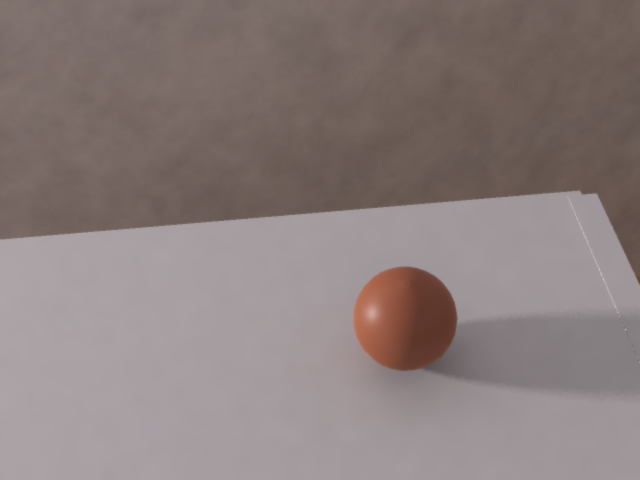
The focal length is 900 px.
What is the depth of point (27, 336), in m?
0.396
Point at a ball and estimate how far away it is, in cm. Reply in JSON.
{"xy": [405, 318], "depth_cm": 35.1}
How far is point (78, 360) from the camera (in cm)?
38.7
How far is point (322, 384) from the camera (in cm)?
37.6
